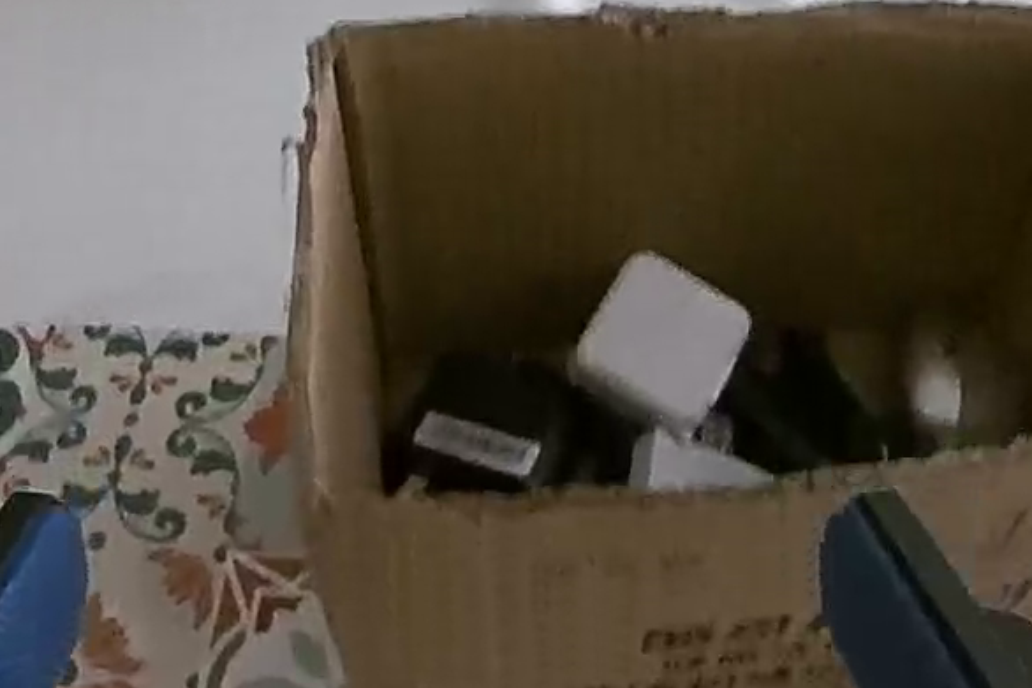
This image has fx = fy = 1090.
[request] How wide is the white block at (664, 336) from the gripper's point of view, in mm? No need to be exact. Spell it out.
[reply] Forty-four millimetres
